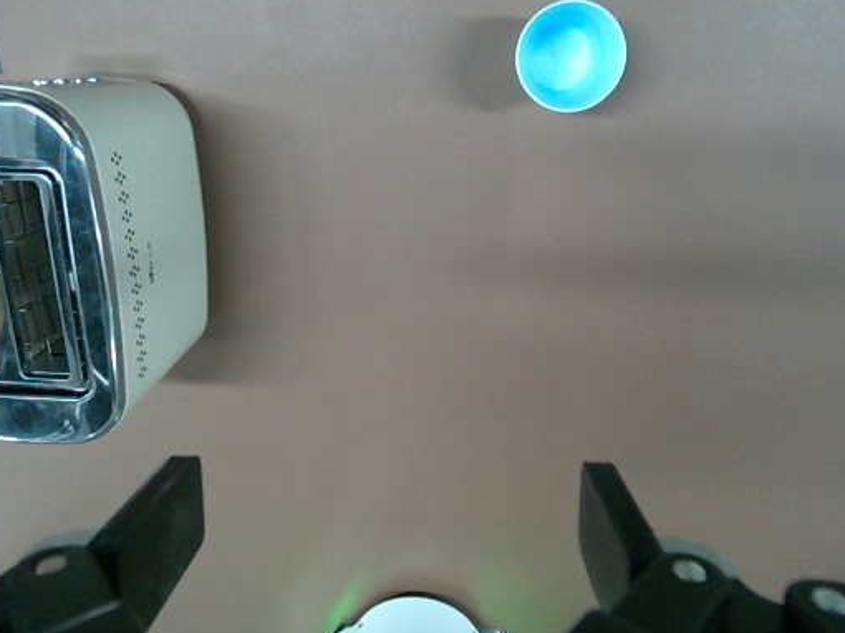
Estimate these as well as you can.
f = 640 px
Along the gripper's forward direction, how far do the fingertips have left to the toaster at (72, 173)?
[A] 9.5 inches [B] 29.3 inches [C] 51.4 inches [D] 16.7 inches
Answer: [A] 9.5 inches
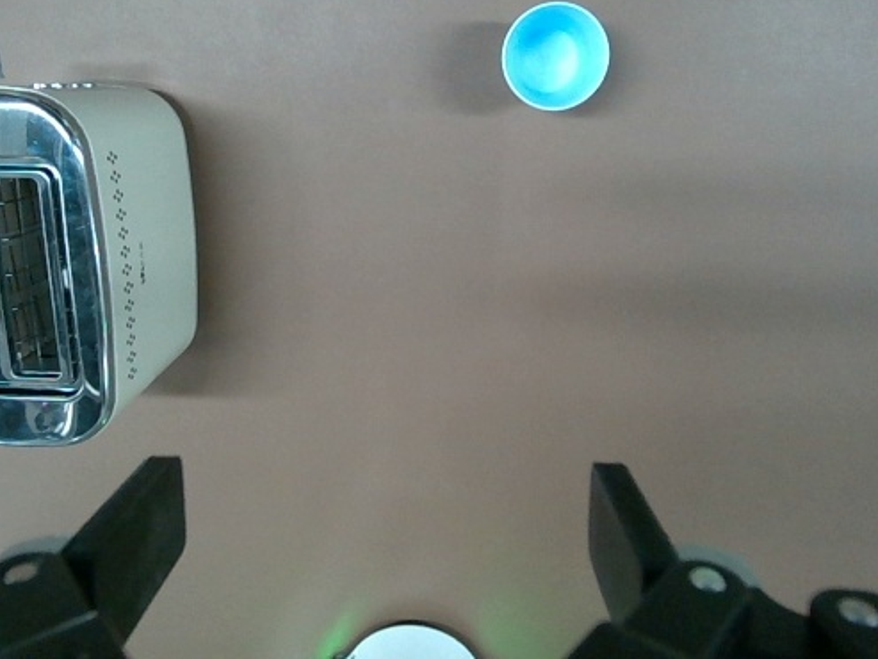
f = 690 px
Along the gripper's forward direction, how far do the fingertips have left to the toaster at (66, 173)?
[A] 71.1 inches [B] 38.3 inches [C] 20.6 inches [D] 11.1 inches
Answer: [D] 11.1 inches
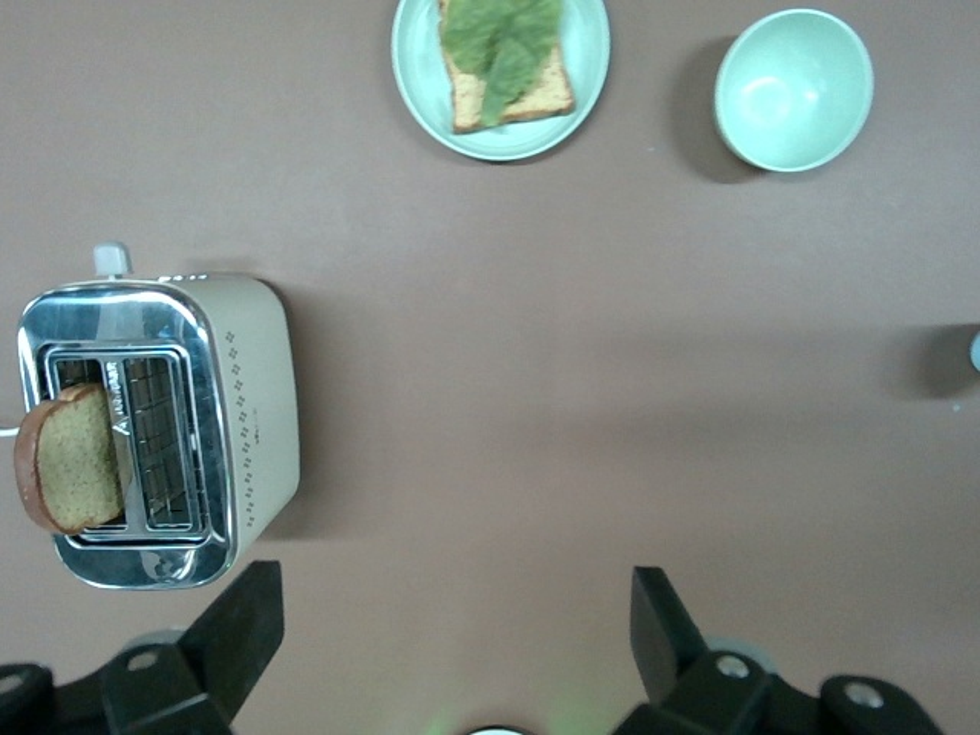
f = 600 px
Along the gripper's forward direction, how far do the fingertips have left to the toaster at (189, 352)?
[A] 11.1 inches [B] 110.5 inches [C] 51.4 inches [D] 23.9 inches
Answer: [A] 11.1 inches
